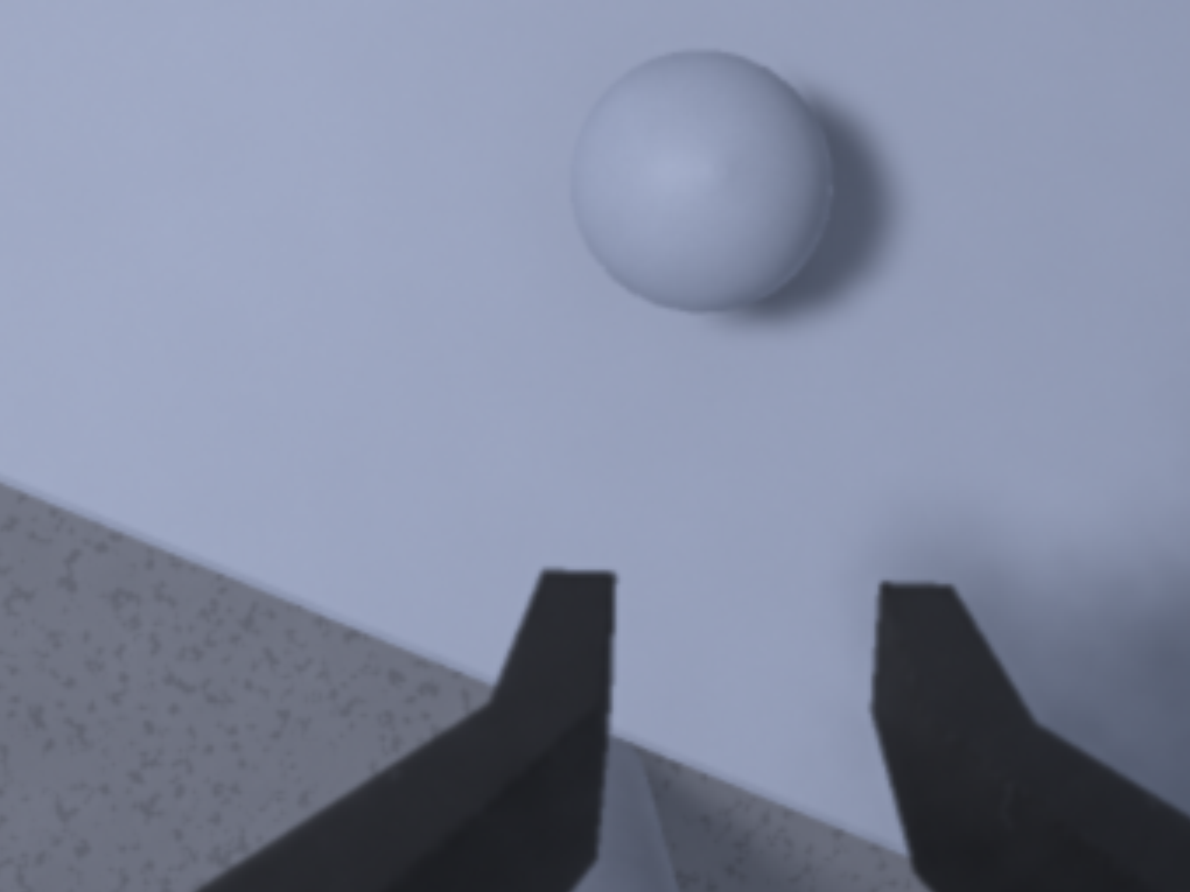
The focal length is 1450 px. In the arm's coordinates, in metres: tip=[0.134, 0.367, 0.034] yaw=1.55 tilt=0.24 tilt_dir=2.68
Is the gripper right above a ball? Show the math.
Ball: at (701, 180)
Spot straight below the gripper: (645, 496)
Error right in the image ≈ 0.003 m
Error up in the image ≈ 0.058 m
Image right, in the arm's axes = (cos(yaw), sin(yaw)) = (cos(1.55), sin(1.55)) = (0.021, 1.000)
Image up, in the arm's axes = (-sin(yaw), cos(yaw)) = (-1.000, 0.021)
Move = error right * image right + error up * image up = 0.003 * (0.021, 1.000) + 0.058 * (-1.000, 0.021) = (-0.058, 0.004) m
New position = tip + move = (0.134, 0.367) + (-0.058, 0.004) = (0.076, 0.371) m
Length of the move = sqrt((-0.058)^2 + 0.004^2) = 0.058 m
Lined up (within 0.02 m)? 0.058 >= 0.02, so no
